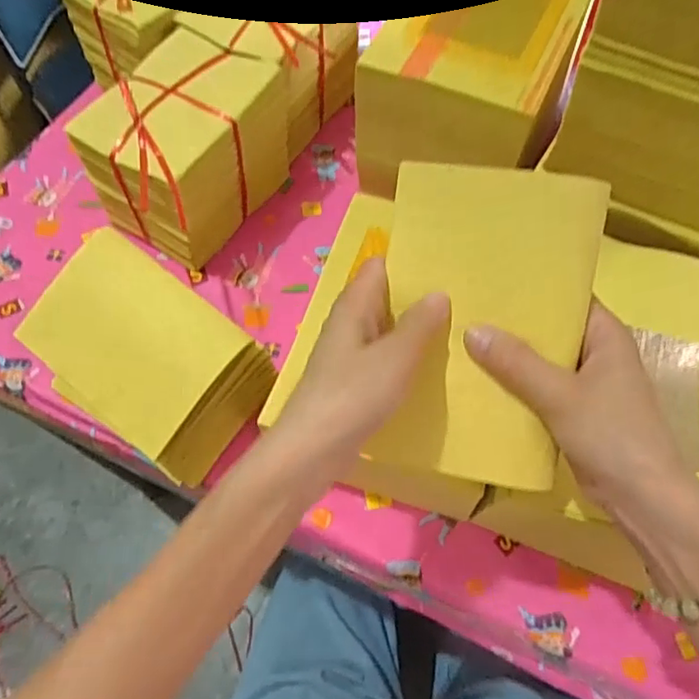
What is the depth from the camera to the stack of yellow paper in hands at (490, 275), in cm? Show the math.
Edges: (509, 169), (462, 479)
True size parallel to the image plane ≈ 16.8 cm
Size in the image = √((509 − 462)² + (479 − 169)²) = 314 px
Focal length ≈ 570 px
Depth = focal length × true size / size in the image = 570 × 16.8 / 314 = 30.5 cm
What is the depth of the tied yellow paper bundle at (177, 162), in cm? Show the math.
Edges: (275, 62), (113, 224)
True size parallel to the image plane ≈ 22.1 cm
Size in the image = √((275 − 113)² + (224 − 62)²) = 229 px
Depth = focal length × true size / size in the image = 570 × 22.1 / 229 = 55.0 cm
